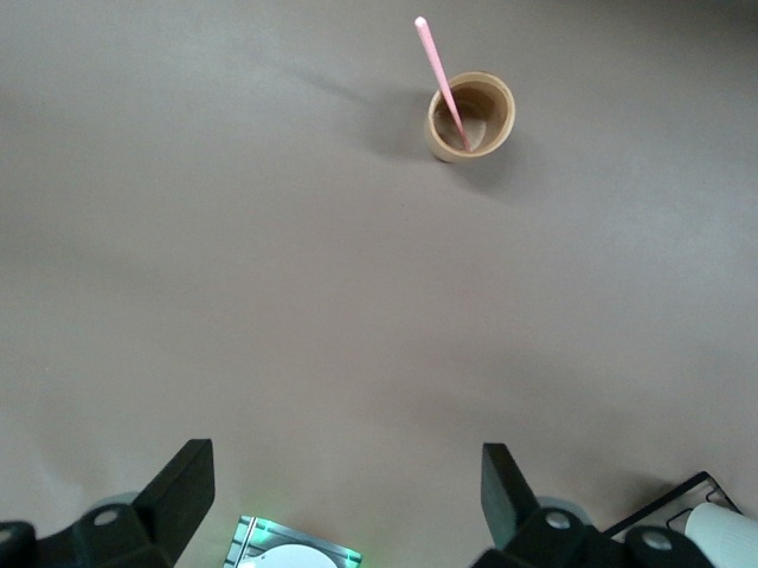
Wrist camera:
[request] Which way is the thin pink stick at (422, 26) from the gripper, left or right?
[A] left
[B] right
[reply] [B]
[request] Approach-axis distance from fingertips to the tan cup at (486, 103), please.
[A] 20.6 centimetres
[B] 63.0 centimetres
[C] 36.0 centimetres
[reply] [C]
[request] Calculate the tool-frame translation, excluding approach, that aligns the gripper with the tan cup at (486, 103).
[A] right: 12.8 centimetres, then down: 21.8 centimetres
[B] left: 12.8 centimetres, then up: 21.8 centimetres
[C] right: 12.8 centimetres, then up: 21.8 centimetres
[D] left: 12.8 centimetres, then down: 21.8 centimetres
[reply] [C]
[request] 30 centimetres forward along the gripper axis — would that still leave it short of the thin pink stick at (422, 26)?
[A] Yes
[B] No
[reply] [B]
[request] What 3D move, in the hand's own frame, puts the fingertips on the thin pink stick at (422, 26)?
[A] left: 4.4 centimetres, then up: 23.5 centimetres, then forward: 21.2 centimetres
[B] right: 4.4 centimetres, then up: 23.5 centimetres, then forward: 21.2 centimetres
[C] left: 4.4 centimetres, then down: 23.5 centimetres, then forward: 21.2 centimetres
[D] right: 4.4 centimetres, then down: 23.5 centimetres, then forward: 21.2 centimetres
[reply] [B]
